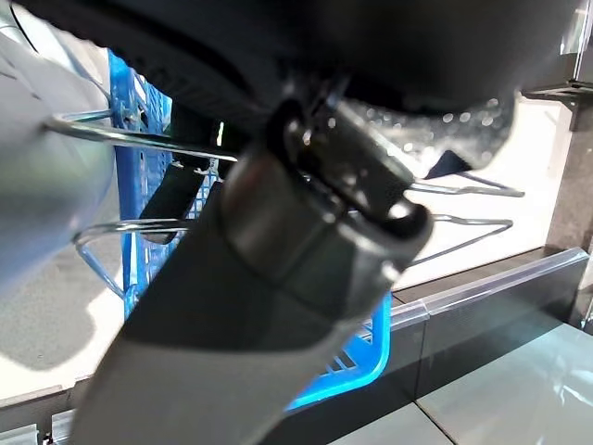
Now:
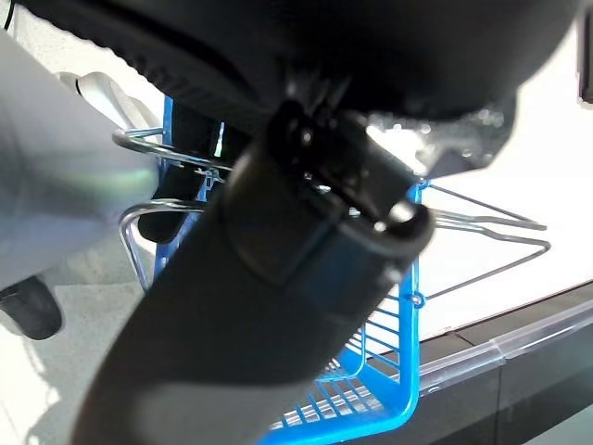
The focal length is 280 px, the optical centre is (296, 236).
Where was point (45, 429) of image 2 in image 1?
out of view
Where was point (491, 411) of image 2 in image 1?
[415, 358]
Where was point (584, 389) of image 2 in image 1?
[493, 345]
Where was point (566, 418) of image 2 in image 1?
[477, 368]
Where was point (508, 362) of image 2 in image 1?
[431, 318]
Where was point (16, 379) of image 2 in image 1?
out of view
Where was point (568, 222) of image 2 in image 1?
[495, 203]
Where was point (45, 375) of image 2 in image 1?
out of view
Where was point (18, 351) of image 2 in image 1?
out of view
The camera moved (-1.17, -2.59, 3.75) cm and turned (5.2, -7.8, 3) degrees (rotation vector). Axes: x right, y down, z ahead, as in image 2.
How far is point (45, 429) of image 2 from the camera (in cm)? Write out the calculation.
Same point in image 1: out of view, so can't triangulate
Estimated depth ≈ 51.4 cm
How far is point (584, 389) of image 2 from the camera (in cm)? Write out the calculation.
Same point in image 1: (493, 345)
Lens distortion: too large to triangulate
Estimated depth ≈ 75.9 cm
